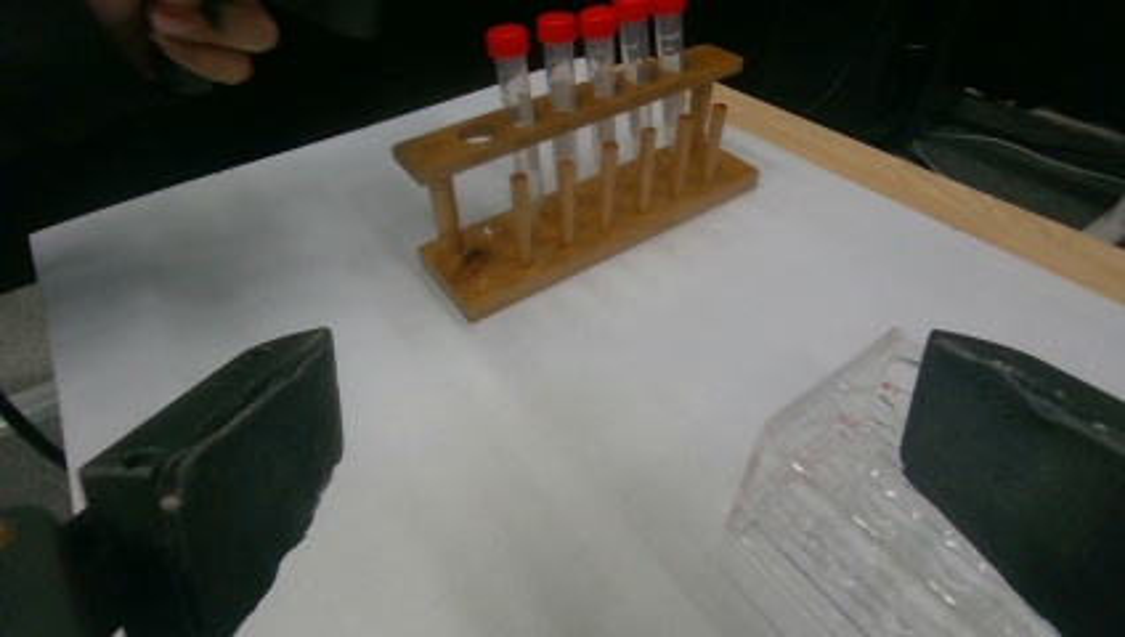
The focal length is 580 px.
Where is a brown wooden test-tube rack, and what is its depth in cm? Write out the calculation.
Location: (494, 258)
Endpoints: (440, 230), (719, 137)
Size in pixels = sqrt((719 - 440)**2 + (230 - 137)**2) = 294 px
Physical size ~ 19.0 cm
Distance from the camera = focal length * physical size / size in pixels = 580 * 19.0 / 294 = 37.5 cm
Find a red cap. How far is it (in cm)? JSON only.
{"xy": [505, 38], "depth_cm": 29.7}
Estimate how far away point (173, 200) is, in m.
0.431
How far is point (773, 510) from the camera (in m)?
0.238
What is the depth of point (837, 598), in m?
0.219
